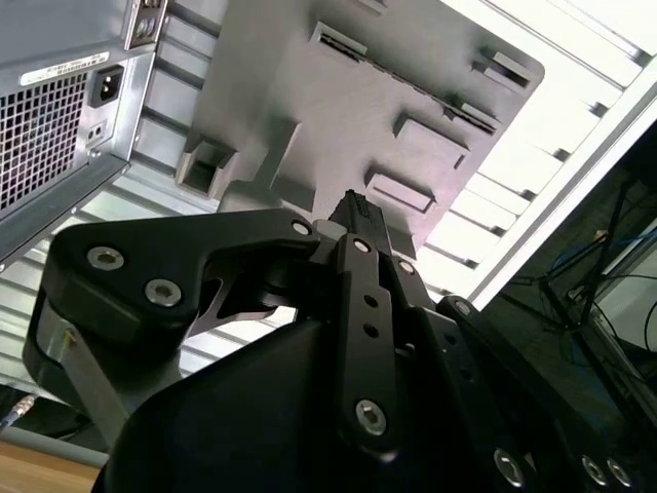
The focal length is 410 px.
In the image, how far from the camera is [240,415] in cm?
6.2

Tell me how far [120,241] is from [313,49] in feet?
0.808

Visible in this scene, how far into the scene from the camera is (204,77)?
302 millimetres

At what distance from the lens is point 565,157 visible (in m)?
0.324

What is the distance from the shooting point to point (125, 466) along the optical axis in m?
0.050

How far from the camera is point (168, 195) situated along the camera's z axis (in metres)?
0.356

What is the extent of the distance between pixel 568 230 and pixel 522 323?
404mm

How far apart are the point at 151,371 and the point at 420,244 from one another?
31.4 cm

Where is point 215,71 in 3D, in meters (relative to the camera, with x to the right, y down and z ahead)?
(-0.082, -0.126, 0.294)

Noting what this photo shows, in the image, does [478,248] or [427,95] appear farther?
[478,248]

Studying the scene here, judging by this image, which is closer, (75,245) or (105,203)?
(75,245)

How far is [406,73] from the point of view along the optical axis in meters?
0.289

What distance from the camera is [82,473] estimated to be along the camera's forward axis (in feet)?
2.677

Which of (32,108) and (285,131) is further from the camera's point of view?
(285,131)

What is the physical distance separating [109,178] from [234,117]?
10.5 cm

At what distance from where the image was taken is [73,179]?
0.907ft

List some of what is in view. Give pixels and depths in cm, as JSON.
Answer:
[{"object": "holder", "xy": [380, 92], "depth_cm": 29.6}]

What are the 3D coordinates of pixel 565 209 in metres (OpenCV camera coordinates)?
(0.203, -0.030, 0.345)
